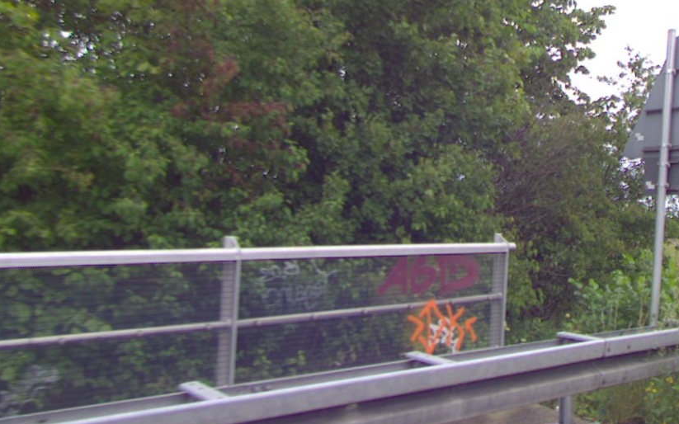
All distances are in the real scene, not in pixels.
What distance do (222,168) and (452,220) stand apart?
2.22m

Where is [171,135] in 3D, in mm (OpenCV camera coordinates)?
(-1089, -482, 5524)

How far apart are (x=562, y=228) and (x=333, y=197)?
122 inches

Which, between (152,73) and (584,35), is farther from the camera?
(584,35)

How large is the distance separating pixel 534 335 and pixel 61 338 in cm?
450

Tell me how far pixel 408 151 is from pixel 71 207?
303cm

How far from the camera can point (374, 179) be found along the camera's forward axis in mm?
6721

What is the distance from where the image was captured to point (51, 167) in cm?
516

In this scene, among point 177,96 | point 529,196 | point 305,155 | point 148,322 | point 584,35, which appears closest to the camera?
point 148,322

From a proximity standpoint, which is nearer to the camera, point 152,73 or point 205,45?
point 205,45

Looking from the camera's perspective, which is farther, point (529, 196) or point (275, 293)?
point (529, 196)

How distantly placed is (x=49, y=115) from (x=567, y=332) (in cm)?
507

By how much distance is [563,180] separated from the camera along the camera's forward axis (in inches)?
366

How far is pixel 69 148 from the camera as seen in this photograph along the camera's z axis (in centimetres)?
547

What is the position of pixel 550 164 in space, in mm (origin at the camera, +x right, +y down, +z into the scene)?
(2204, -473, 8362)

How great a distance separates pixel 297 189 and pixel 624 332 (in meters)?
3.23

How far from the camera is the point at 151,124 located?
5.48 m

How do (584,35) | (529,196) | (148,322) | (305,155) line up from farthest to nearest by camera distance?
1. (584,35)
2. (529,196)
3. (305,155)
4. (148,322)

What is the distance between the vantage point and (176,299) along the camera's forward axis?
5641 millimetres

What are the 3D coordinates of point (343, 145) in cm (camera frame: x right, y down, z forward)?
(4, -50, 645)

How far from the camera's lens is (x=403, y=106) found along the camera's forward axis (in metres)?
7.18

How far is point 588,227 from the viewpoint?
28.0 feet

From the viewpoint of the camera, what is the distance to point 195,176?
219 inches
